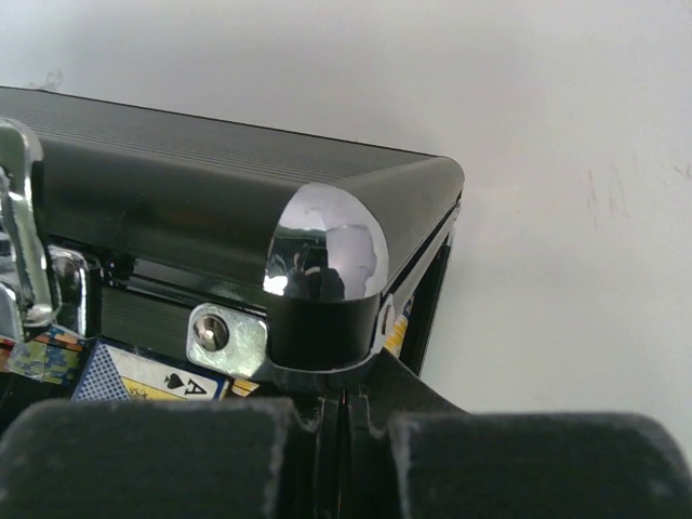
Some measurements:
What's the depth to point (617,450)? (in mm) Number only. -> 31
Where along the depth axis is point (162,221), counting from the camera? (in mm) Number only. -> 87
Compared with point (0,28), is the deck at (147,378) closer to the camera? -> Yes.
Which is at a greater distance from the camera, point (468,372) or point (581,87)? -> point (581,87)
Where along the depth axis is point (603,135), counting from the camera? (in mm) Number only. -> 295
